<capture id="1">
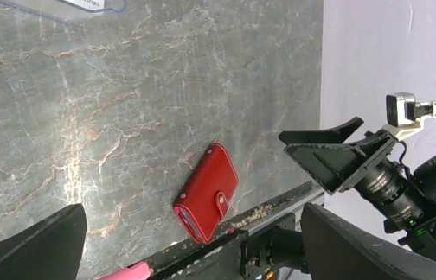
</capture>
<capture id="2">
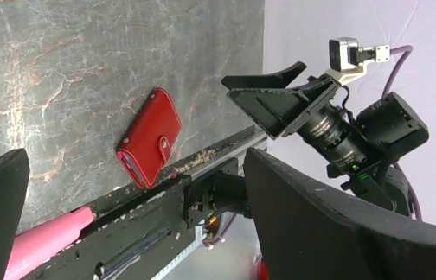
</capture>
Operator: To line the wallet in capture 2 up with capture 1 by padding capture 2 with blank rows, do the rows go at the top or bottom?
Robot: top
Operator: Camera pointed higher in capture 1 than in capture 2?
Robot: yes
